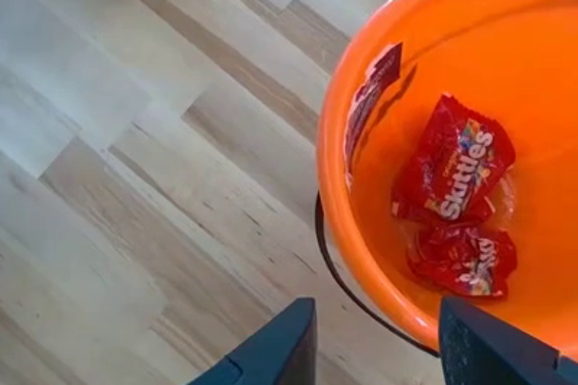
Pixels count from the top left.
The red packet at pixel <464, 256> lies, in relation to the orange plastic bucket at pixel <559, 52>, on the left side of it in the image.
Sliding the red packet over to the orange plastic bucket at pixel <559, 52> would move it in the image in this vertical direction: up.
